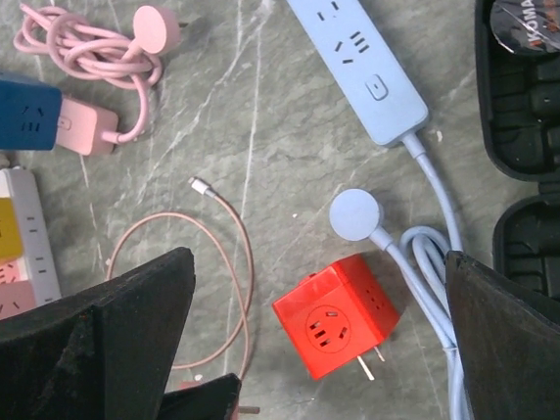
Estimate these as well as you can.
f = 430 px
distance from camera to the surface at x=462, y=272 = 12.1 cm
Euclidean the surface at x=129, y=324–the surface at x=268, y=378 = 27.9 cm
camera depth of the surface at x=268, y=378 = 36.1 cm
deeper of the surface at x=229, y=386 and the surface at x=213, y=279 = the surface at x=213, y=279
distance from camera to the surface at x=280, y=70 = 35.7 cm
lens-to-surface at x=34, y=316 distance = 9.3 cm
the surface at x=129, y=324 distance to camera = 10.8 cm
